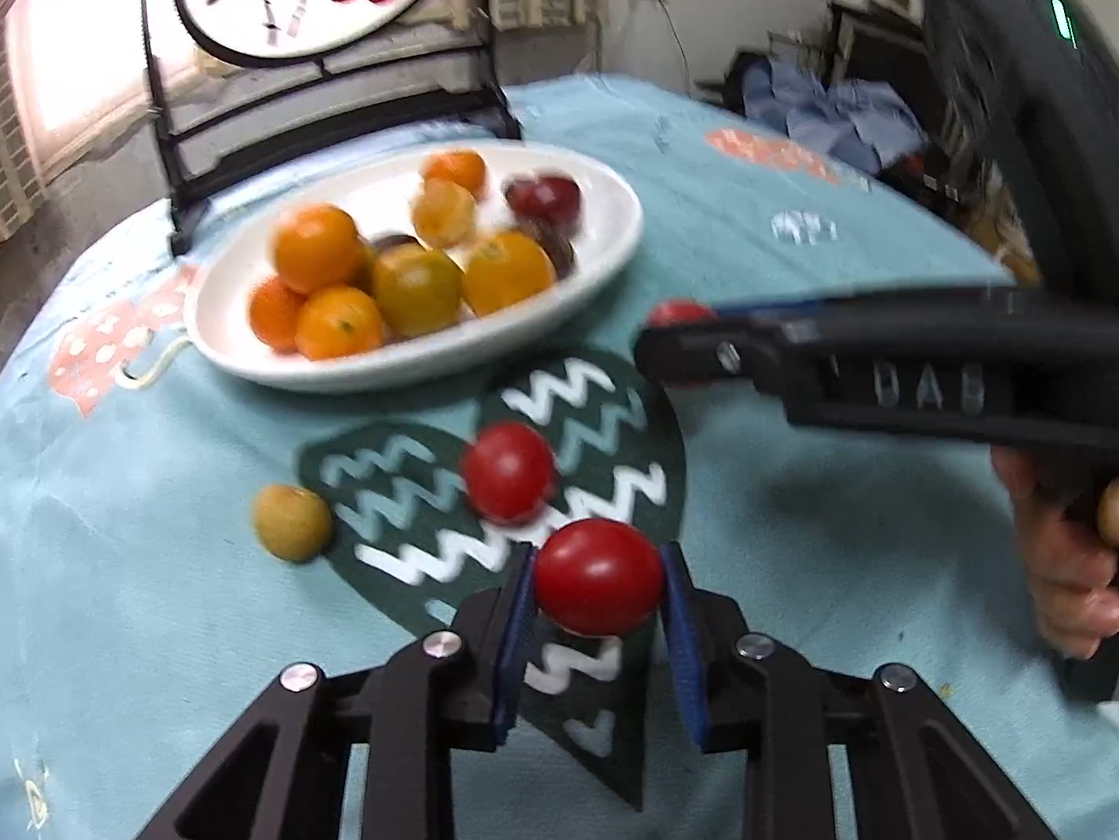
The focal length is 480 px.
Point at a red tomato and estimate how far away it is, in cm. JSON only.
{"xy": [596, 578], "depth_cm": 10.1}
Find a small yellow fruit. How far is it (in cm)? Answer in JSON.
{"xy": [290, 524], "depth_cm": 12.9}
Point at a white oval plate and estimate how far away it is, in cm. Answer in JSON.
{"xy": [596, 205], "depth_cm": 26.6}
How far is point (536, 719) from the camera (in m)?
0.114
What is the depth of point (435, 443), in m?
0.172
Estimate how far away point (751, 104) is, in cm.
92.6
